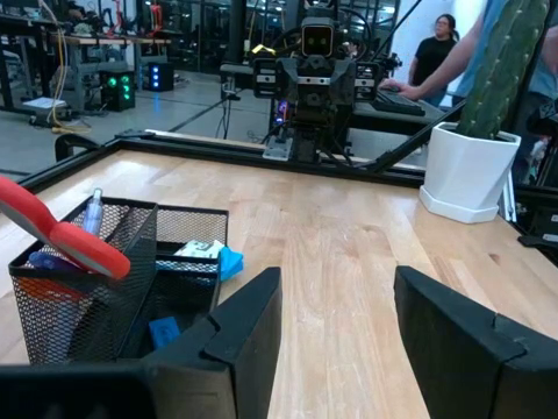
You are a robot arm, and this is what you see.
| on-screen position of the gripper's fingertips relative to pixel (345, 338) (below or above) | above |
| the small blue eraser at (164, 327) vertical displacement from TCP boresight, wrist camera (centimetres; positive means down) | +13.2 |
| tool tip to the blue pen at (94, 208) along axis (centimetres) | 14.5 |
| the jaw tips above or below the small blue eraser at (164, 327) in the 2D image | above |
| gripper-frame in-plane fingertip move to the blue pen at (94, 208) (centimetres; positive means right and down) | -15.2, +2.9 |
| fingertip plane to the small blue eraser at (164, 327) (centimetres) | 15.3 |
